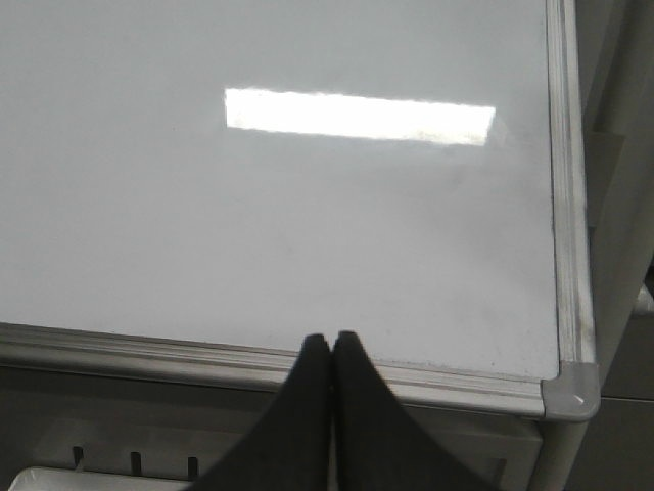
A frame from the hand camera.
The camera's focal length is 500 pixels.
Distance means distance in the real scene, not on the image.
- Pixel column 186, row 471 to pixel column 172, row 324, how far? No need to be exact.
- They're about 15cm apart.
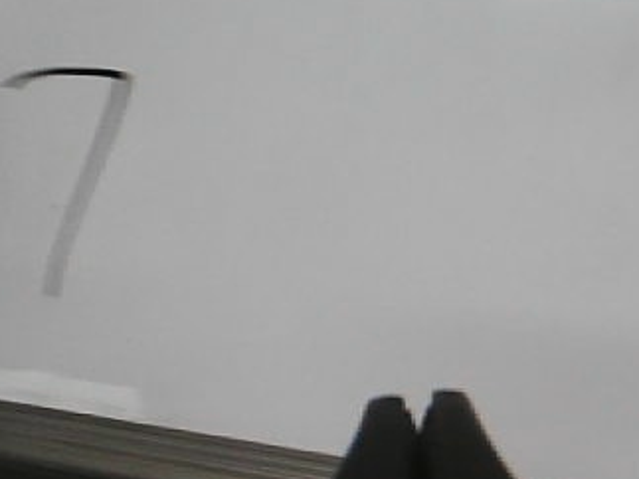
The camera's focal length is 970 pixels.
- Pixel column 566, row 468 to pixel column 40, row 367, how far? No need to be exact.
- They're about 18cm apart.
